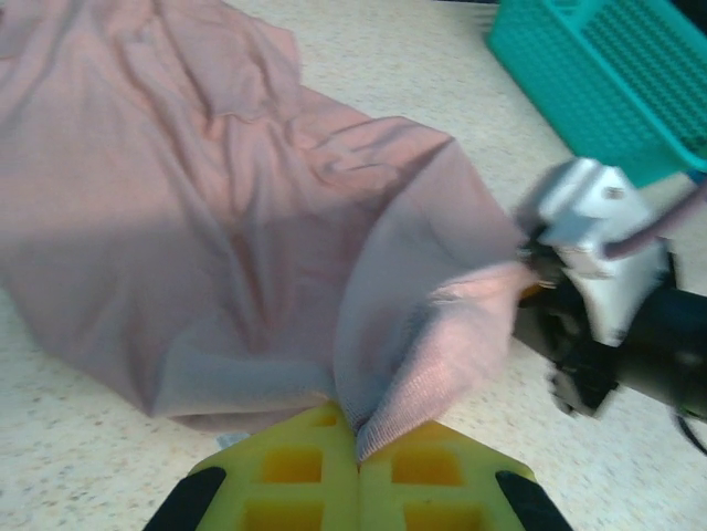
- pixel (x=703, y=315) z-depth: 7.5 in
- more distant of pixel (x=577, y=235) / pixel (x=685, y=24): pixel (x=685, y=24)
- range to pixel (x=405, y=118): 18.4 in
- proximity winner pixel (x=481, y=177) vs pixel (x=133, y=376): pixel (x=133, y=376)
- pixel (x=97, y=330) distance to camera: 10.9 in
